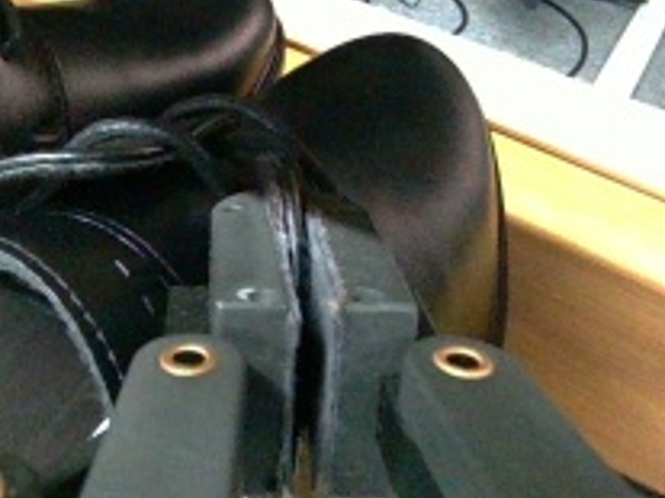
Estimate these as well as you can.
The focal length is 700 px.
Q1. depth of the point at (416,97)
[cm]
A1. Its depth is about 20.5 cm.

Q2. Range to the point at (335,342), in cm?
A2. Approximately 7.4 cm.

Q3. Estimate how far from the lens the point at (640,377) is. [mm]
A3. Close to 228 mm.

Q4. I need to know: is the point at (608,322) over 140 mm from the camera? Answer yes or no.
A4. Yes.

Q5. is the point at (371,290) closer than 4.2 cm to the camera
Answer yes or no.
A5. No.

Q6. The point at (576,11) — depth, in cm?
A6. Somewhere near 180.2 cm.

